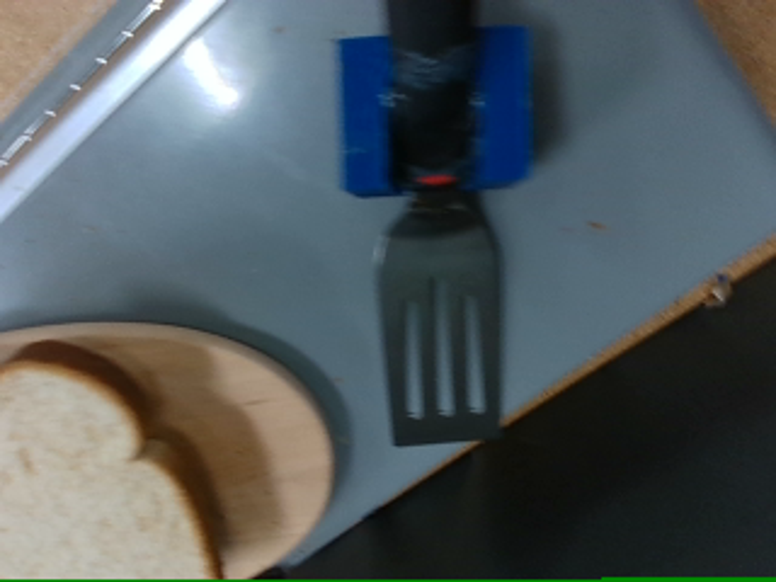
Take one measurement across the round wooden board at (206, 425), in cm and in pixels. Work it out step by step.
Actual span ≈ 10.6 cm
Opposite edges: (100, 323), (312, 526)
Apparent span = sqrt((312 - 100)^2 + (526 - 323)^2) = 294 px
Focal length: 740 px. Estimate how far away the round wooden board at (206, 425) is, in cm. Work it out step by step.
Depth = focal length * actual span / apparent span = 740 * 10.6 / 294 = 26.7 cm
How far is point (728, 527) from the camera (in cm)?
37.0
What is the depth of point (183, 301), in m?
0.26
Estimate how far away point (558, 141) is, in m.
0.24
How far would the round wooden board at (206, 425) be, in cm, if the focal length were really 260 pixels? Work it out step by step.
Depth = focal length * actual span / apparent span = 260 * 10.6 / 294 = 9.4 cm
